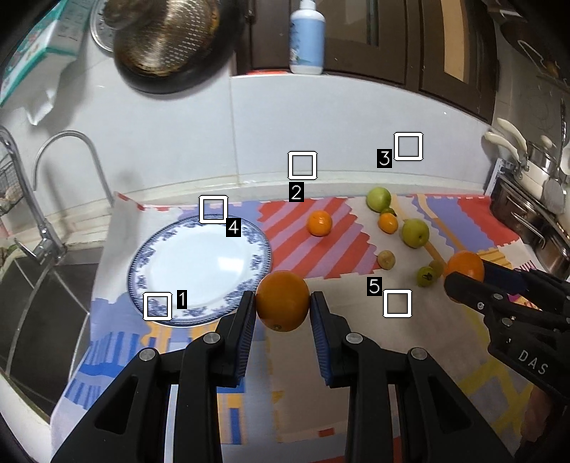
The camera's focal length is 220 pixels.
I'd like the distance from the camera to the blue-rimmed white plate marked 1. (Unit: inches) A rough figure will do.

The depth is 9 in.

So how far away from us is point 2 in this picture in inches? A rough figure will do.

Depth: 16 in.

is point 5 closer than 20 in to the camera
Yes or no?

Yes

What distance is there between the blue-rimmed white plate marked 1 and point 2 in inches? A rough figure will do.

About 13 in.

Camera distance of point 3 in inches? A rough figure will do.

Estimated at 15 in.

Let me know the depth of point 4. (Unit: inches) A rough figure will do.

Somewhere near 15 in.

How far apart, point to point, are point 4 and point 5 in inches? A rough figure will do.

13 in

